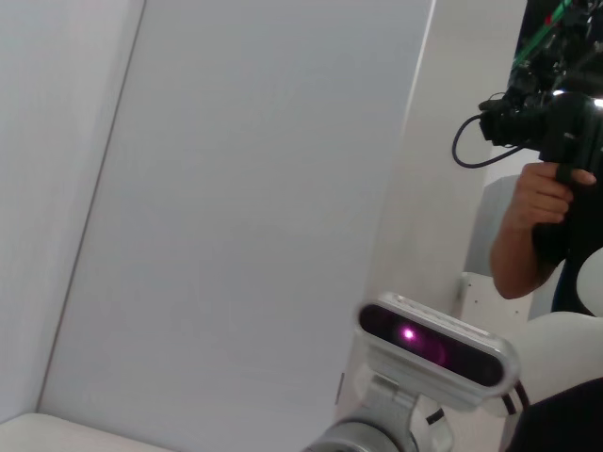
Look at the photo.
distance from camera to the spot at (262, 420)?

~28.8 in

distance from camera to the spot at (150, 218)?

~30.0 in

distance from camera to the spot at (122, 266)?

~29.9 in

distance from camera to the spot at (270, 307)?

~29.1 in

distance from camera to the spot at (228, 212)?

~29.7 in

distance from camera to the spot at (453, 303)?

~63.2 in

